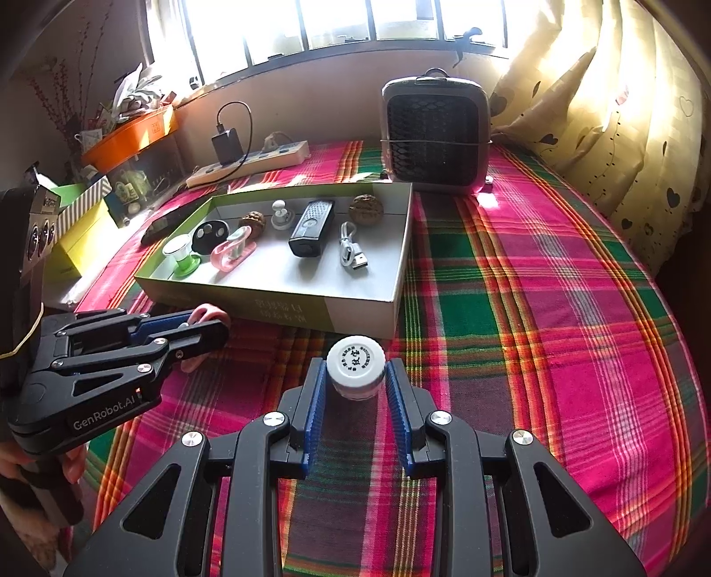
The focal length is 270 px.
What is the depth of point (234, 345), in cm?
17.8
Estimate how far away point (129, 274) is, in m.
0.28
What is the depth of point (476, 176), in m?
0.25
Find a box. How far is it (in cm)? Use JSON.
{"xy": [284, 306], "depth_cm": 16.2}
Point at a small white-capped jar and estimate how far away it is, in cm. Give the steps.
Pixel: (356, 366)
Opposite edges: (351, 400), (359, 335)
Size in the image = √((359 - 351)² + (400 - 335)²) = 65 px
Real size ≈ 3.0 cm
Distance = focal length × real size / size in the image = 270 × 3.0 / 65 = 12.5 cm
